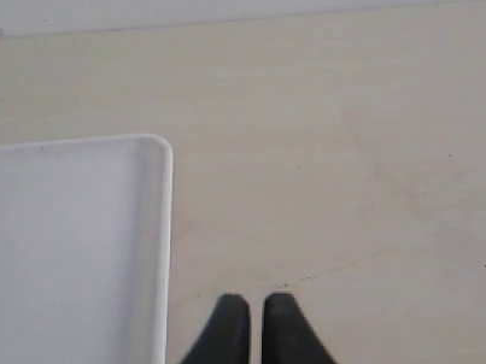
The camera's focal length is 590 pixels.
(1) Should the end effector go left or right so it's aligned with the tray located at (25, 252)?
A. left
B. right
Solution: A. left
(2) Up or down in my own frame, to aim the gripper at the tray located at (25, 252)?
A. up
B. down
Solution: B. down
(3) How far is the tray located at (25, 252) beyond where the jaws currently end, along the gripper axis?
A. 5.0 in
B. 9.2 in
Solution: B. 9.2 in
